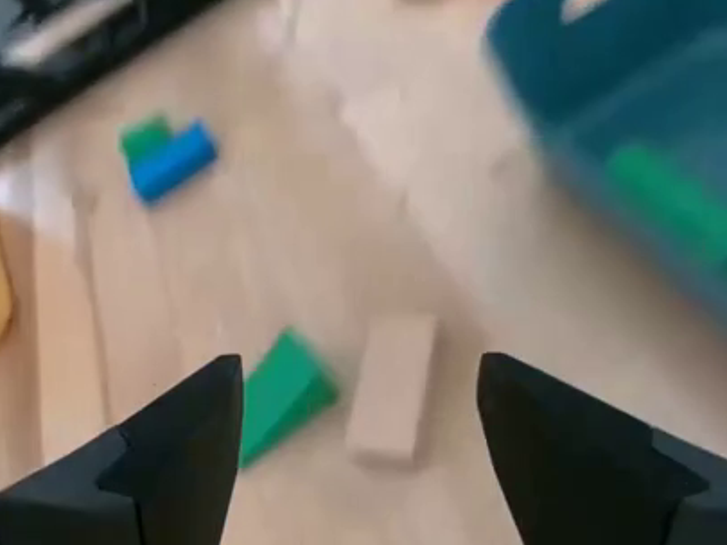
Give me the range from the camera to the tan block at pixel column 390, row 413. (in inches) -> 9.1
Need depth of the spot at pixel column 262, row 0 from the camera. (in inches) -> 17.9
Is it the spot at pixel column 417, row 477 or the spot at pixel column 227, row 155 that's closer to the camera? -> spot at pixel column 417, row 477
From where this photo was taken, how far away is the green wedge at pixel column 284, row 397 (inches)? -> 9.6
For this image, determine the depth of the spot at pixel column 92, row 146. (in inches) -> 17.1
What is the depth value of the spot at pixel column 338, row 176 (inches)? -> 12.8
